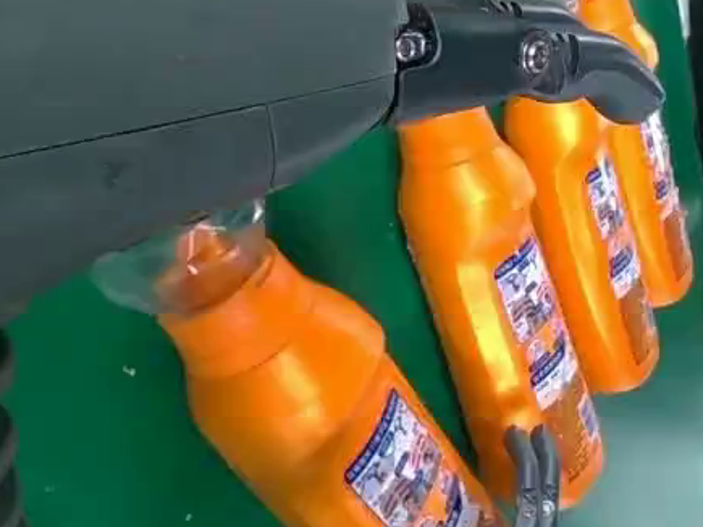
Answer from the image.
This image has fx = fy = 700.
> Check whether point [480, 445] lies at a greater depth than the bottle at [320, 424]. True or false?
true
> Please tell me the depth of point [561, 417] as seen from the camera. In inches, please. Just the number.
16.6
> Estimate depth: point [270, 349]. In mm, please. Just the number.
266
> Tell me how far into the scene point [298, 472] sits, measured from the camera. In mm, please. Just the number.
280
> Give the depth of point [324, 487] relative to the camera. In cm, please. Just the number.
28.6
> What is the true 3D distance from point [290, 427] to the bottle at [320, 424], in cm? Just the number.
1.2
